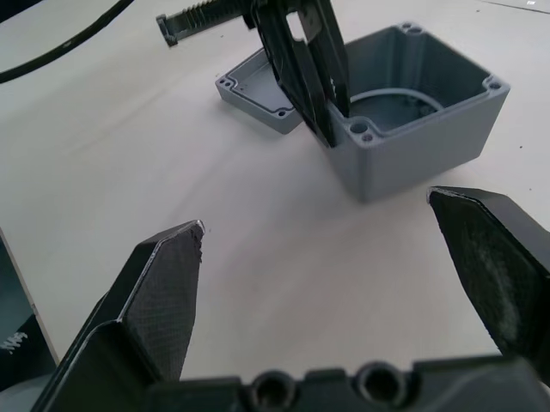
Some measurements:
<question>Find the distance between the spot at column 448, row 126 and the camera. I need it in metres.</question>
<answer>0.145</answer>
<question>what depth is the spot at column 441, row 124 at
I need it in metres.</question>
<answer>0.142</answer>
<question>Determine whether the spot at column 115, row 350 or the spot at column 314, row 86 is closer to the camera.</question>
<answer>spot at column 115, row 350</answer>
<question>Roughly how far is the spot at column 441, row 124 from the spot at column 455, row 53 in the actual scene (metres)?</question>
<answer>0.051</answer>
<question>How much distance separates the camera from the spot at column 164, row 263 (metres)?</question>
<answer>0.076</answer>
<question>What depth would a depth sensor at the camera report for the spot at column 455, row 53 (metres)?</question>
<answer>0.165</answer>
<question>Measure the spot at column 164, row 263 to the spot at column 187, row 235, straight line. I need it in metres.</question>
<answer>0.016</answer>
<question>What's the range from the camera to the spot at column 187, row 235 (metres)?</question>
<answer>0.092</answer>
